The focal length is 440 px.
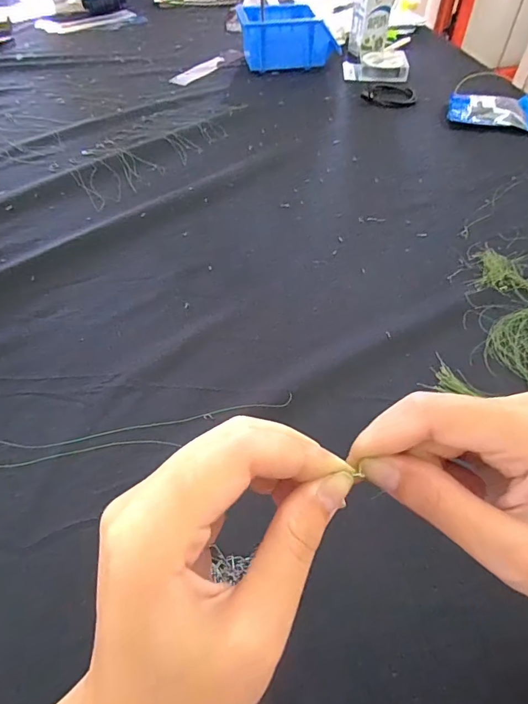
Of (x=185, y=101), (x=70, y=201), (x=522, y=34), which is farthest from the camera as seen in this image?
(x=522, y=34)

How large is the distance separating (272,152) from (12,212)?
0.366 metres

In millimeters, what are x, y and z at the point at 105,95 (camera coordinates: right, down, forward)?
(-284, -459, 805)

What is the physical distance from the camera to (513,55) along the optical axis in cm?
216.8

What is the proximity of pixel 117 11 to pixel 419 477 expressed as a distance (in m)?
1.335

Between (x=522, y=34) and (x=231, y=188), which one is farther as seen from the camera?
(x=522, y=34)

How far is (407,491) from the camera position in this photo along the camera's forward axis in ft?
0.503

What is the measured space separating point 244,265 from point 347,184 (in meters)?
0.218

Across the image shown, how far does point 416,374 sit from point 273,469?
0.296 meters

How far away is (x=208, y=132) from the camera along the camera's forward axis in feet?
2.280

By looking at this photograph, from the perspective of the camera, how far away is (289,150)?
66.9cm

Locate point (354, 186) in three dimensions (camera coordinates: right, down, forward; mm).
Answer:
(122, -221, 597)

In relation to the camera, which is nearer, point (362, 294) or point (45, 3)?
point (362, 294)

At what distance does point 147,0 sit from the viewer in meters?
1.127

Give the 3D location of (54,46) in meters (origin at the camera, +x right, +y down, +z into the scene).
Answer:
(-0.448, -0.652, 0.967)

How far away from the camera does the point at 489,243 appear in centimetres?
50.0

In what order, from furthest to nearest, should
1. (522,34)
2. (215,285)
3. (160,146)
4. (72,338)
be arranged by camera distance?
(522,34)
(160,146)
(215,285)
(72,338)

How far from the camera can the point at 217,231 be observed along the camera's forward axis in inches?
20.66

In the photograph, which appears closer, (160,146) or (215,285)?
(215,285)

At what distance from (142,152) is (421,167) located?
15.76 inches

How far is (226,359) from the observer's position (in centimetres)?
41.2

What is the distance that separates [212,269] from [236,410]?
188mm

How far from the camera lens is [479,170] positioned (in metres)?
0.619
